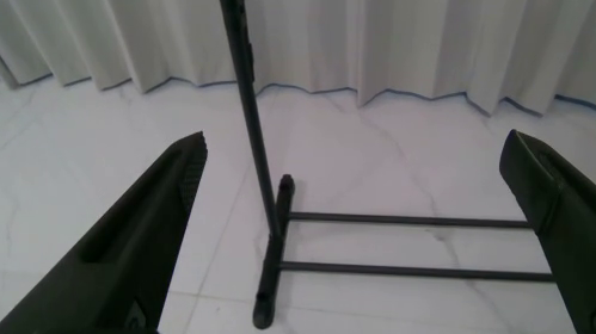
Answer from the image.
Question: How far is the spot at x=283, y=17 located from the spot at x=387, y=19? [cm]
Answer: ~33.1cm

Question: What's the distance from my viewpoint to the spot at x=387, y=19? [cm]
Answer: Roughly 116.1cm.

Question: Need depth of the spot at x=490, y=161 from the camera. [cm]
Answer: About 109.3cm.

Question: Tell me whether the spot at x=330, y=76 is closer to the camera than the spot at x=426, y=147. True or false?
Answer: False.

Question: What is the distance between the spot at x=426, y=147 and the spot at x=490, y=161, measured point to point? [cm]
Answer: roughly 18.5cm

Question: dist the spot at x=51, y=11 to the spot at x=448, y=208? [cm]
Answer: approx 140.9cm

Question: What depth does the camera see the spot at x=51, y=11 at? [cm]
Answer: It's about 132.1cm away.

Question: Which is nearest the camera out of the spot at x=283, y=17 and the spot at x=448, y=208?
Answer: It looks like the spot at x=448, y=208 is nearer.

